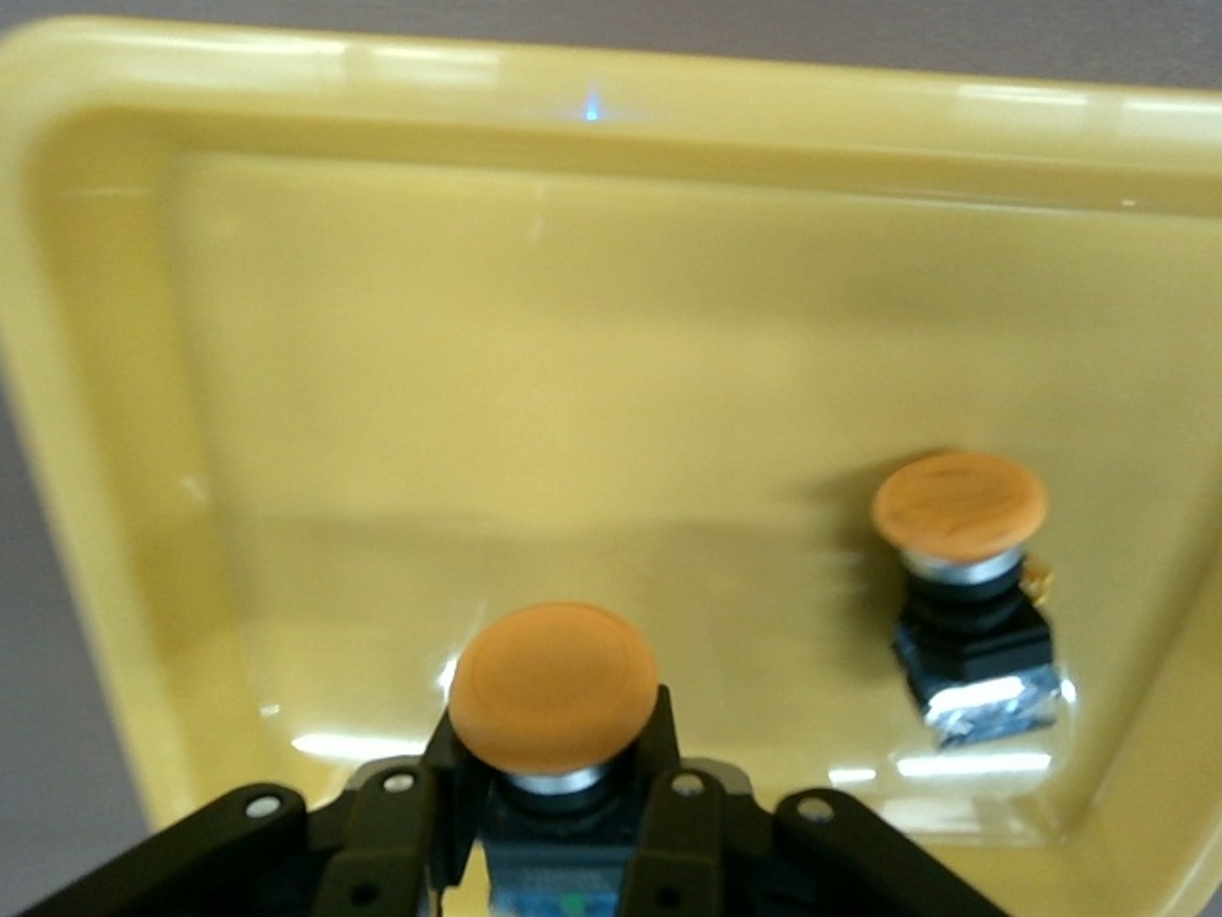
Q1. so where's the yellow button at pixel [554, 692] relative to the camera? x, y, z please, in inches, axes x forward, y left, z up.
A1. [5.3, 0.4, -1.7]

